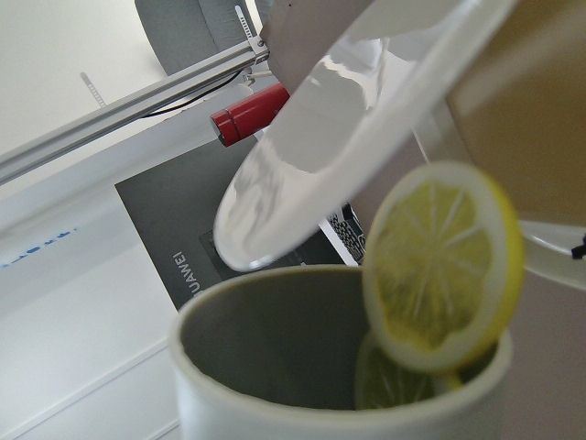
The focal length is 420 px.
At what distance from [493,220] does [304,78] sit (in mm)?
552

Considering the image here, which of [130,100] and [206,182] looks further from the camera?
[206,182]

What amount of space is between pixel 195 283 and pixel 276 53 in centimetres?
43.1

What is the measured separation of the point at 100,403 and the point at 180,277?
2022 millimetres

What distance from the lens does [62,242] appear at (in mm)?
2400

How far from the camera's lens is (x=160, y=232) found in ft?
2.747

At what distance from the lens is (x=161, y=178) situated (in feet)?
2.937

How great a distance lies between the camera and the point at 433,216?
12.0cm

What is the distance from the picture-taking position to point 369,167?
0.207m

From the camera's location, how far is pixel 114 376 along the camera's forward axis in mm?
2395

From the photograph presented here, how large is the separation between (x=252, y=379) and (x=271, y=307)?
2.3 centimetres

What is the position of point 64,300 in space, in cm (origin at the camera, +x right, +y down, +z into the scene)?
(-129.1, 45.8, 237.8)

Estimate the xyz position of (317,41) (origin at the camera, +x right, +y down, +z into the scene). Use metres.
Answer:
(0.029, -0.220, 0.527)

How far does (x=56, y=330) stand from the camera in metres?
2.357

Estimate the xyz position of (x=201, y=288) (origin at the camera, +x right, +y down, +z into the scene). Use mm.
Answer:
(-172, 130, 789)

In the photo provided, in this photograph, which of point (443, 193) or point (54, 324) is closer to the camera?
point (443, 193)

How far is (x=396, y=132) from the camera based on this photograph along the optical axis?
0.655 feet

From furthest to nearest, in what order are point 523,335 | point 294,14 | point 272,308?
point 294,14 → point 523,335 → point 272,308

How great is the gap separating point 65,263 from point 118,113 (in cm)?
209.8

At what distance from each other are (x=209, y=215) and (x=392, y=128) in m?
0.689

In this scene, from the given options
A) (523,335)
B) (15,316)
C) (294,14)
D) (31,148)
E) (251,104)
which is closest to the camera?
(523,335)

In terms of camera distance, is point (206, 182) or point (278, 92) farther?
point (206, 182)

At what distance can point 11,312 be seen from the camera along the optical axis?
2.323 m
